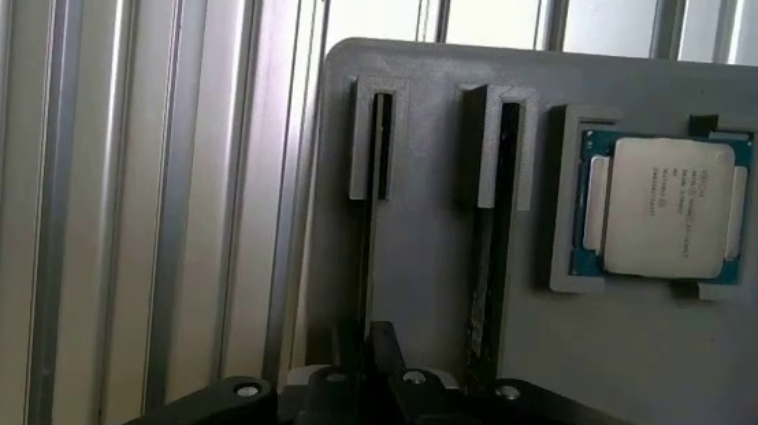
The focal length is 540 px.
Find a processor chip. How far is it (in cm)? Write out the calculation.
Pixel: (662, 201)
Endpoints: (579, 201), (741, 212)
Apparent span = √((741 − 579)² + (212 − 201)²) = 162 px
True span ≈ 5.1 cm
Depth = focal length × true span ÷ apparent span = 540 × 5.1 ÷ 162 = 17.0 cm
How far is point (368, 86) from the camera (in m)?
0.16
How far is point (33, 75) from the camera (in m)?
0.18
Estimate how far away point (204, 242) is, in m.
0.18
